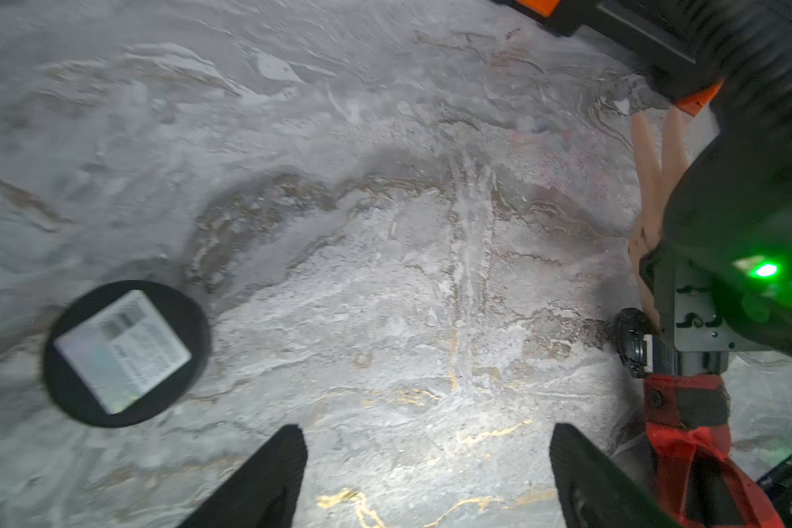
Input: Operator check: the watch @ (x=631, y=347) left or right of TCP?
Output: The answer is right.
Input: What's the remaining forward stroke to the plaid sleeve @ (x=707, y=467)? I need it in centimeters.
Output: 7.7 cm.
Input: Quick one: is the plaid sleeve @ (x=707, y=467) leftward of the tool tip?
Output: No.
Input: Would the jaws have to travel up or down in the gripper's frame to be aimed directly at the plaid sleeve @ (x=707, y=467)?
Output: Go down.
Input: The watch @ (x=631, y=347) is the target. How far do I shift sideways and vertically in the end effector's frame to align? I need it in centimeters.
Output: The gripper should go 16.5 cm right and 8.4 cm down.
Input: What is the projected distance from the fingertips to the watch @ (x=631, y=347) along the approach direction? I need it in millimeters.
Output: Close to 139 mm.
